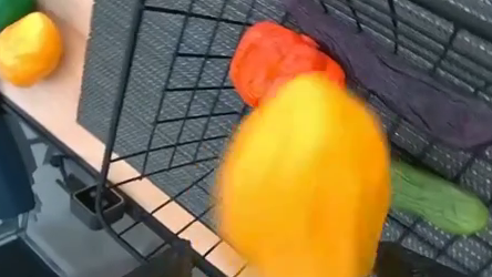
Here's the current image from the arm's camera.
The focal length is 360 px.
[request] To help someone find the orange pepper at (276, 55), should I tell them to look left of the green cucumber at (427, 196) in the image?
[reply] Yes
[request] Were the photo reflected across its vertical midline, where would the green cucumber end up, left or right?
[reply] Left
